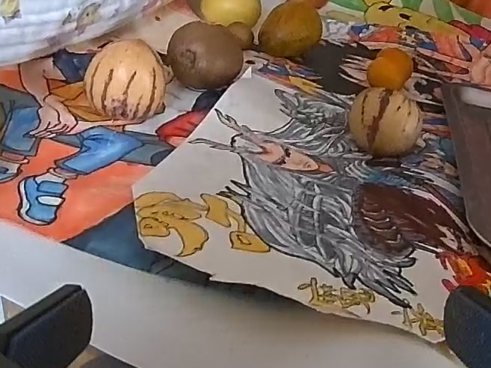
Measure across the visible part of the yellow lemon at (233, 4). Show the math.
True size ≈ 6.2 cm
Edge pixels: (200, 1), (261, 8)
Apparent size = √((261 - 200)² + (8 - 1)²) = 61 px
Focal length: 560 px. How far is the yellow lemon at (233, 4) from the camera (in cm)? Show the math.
Depth = focal length · true size / apparent size = 560 · 6.2 / 61 = 56.9 cm
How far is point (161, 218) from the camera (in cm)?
24.2
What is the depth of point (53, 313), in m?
0.111
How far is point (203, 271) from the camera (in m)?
0.213
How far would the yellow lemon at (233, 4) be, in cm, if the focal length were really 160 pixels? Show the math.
Depth = focal length · true size / apparent size = 160 · 6.2 / 61 = 16.3 cm
